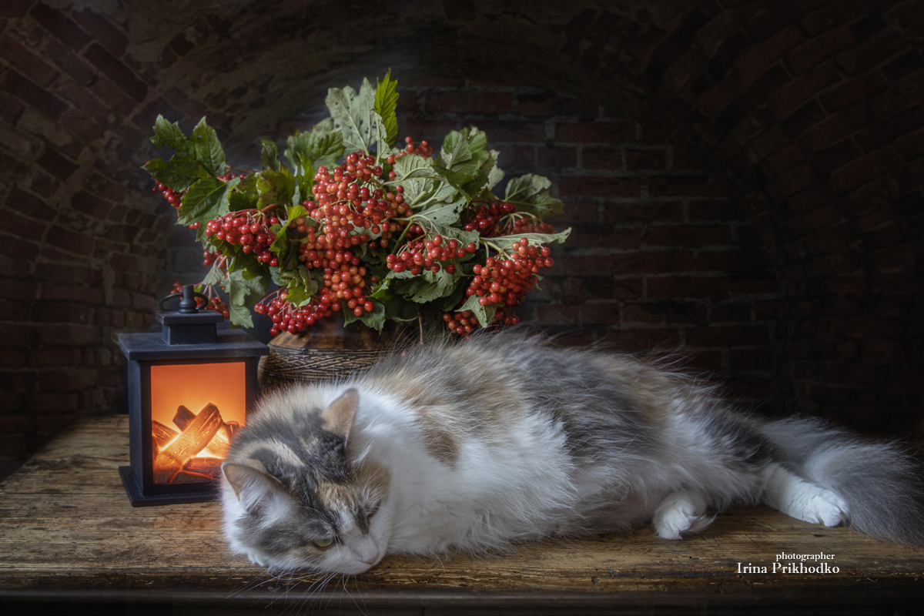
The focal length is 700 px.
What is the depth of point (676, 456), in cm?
59.6
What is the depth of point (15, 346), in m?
0.90
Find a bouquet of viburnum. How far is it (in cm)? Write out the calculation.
Pixel: (359, 221)
Edges: (159, 188), (562, 239)
Size in pixels = sqrt((562 - 159)^2 + (239 - 188)^2) = 406 px
Actual size ≈ 34.6 cm
Depth = focal length * actual size / size in pixels = 700 * 34.6 / 406 = 59.7 cm
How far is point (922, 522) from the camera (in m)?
0.53
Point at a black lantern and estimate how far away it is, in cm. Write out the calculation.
Pixel: (185, 402)
Edges: (165, 503), (205, 299)
Size in pixels = sqrt((205 - 165)^2 + (503 - 299)^2) = 208 px
Actual size ≈ 17.6 cm
Depth = focal length * actual size / size in pixels = 700 * 17.6 / 208 = 59.2 cm
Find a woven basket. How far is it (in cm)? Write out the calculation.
Pixel: (320, 353)
Edges: (259, 369), (390, 336)
Size in pixels = sqrt((390 - 259)^2 + (369 - 336)^2) = 135 px
Actual size ≈ 12.0 cm
Depth = focal length * actual size / size in pixels = 700 * 12.0 / 135 = 62.2 cm
